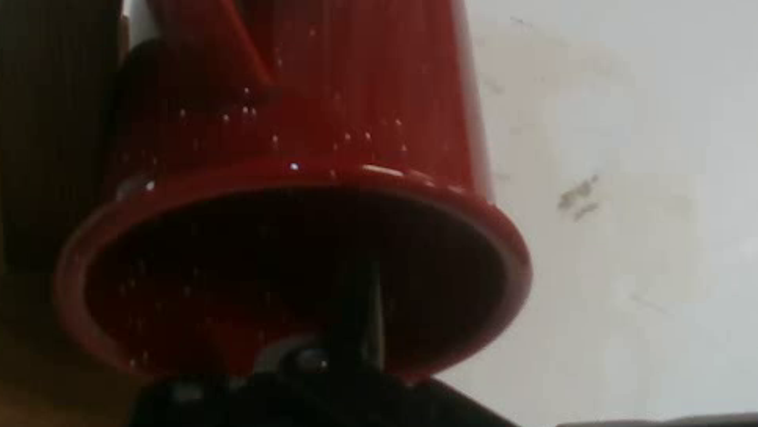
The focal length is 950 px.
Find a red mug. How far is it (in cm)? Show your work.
Location: (295, 140)
Edge pixels: (116, 95), (489, 182)
Size in pixels = sqrt((489 - 116)**2 + (182 - 95)**2) = 383 px
Real size ~ 8.1 cm
Distance = focal length * real size / size in pixels = 950 * 8.1 / 383 = 20.1 cm
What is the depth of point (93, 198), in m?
0.228
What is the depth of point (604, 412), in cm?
31.9
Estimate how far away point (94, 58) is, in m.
0.186
